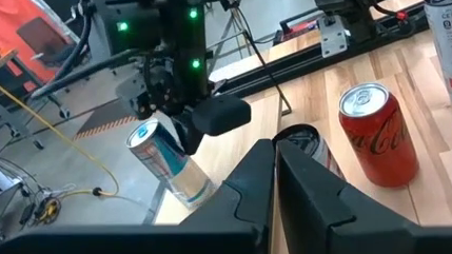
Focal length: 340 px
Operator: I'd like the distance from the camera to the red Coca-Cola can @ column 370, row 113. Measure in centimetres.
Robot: Estimated at 35.1 centimetres.
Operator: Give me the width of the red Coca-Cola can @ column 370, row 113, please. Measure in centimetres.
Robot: It's about 6.2 centimetres across.
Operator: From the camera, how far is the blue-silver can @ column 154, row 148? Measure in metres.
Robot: 0.439 metres, roughly.
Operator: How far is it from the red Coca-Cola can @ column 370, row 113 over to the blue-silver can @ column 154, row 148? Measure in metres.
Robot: Roughly 0.265 metres.
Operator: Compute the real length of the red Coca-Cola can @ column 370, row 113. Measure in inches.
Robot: 5.1 inches, roughly.
